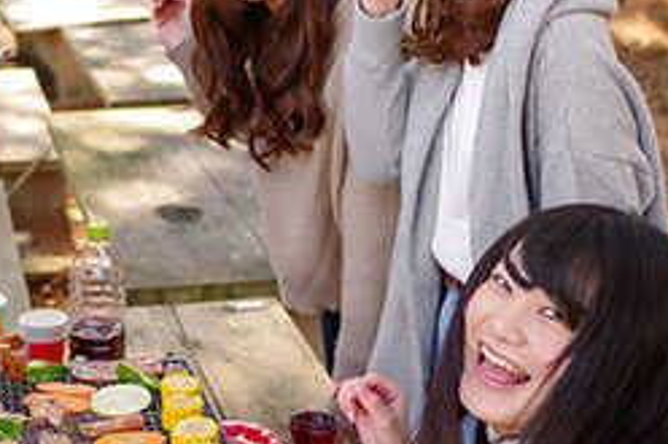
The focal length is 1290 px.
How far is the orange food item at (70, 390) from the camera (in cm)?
208.9
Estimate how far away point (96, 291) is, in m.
2.570
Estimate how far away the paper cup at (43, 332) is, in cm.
230.5
